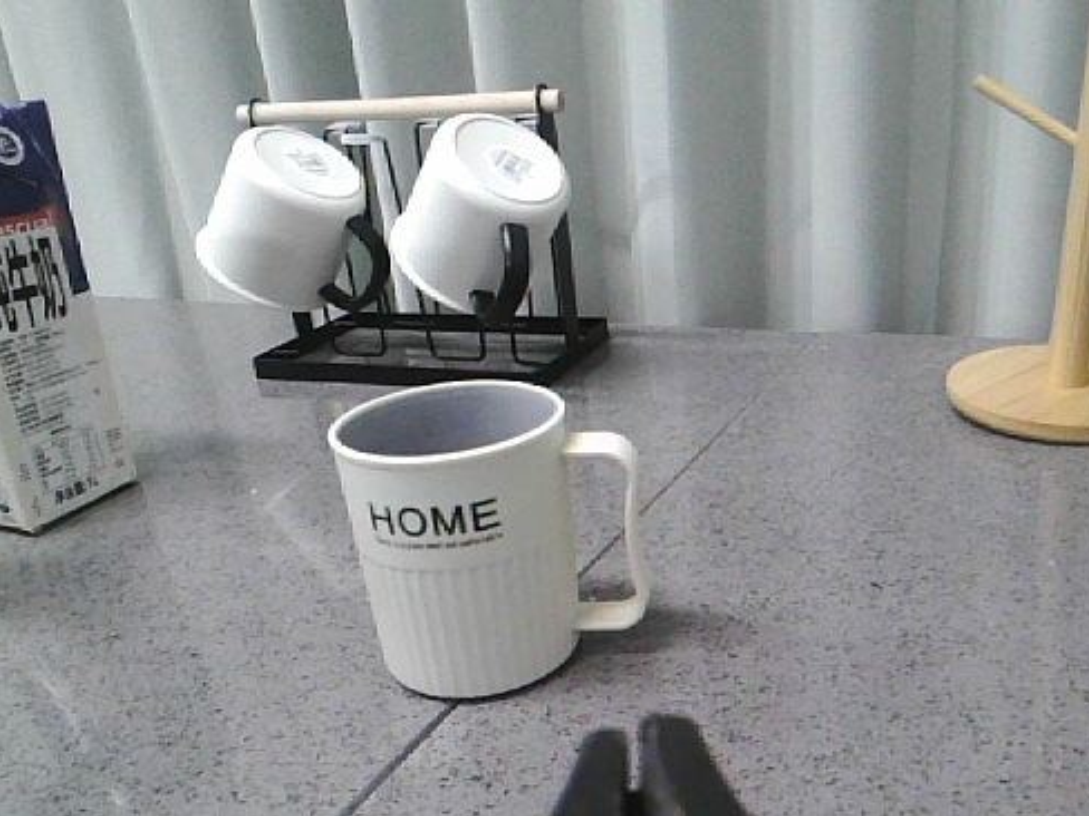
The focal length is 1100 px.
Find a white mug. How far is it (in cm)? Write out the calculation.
Position in the image: (288, 206)
Edges: (272, 306), (334, 149)
Size in pixels = √((334 − 272)² + (306 − 149)²) = 169 px
Physical size ≈ 10.9 cm
Distance from the camera = focal length × physical size ÷ size in pixels = 1100 × 10.9 ÷ 169 = 70.9 cm
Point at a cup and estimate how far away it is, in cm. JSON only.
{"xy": [451, 469], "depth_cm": 35.4}
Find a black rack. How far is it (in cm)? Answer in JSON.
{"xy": [393, 346], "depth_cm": 79.6}
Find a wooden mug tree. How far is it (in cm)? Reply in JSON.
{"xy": [1067, 389], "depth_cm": 60.6}
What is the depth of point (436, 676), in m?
0.39
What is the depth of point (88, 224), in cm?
102.9
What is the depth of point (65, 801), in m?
0.36
